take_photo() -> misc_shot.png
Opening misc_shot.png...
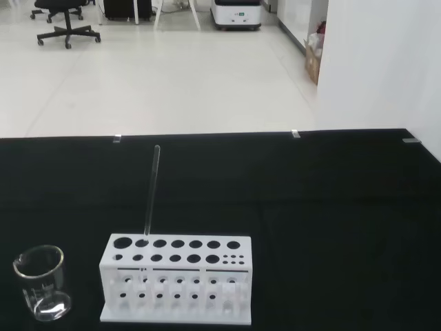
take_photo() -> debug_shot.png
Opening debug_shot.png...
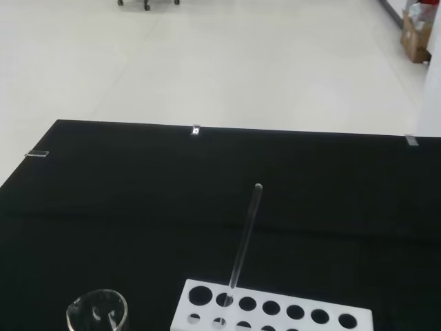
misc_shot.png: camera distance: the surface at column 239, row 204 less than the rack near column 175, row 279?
no

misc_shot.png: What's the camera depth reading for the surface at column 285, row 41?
177.0 in

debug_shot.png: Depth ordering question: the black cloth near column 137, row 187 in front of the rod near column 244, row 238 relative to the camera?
no

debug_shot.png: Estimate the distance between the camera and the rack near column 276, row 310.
19.8 in

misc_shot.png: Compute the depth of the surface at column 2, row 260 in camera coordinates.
29.5 in

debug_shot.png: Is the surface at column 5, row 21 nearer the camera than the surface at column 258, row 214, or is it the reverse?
the surface at column 258, row 214

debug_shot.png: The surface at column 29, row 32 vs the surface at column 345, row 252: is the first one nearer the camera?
no

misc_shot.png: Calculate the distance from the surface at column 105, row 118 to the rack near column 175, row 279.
92.1 in

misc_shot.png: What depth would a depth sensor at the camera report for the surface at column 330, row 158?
42.6 in

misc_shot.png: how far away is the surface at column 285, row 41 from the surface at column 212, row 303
165.1 in

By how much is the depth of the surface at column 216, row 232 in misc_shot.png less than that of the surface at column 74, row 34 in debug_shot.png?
105.3 in

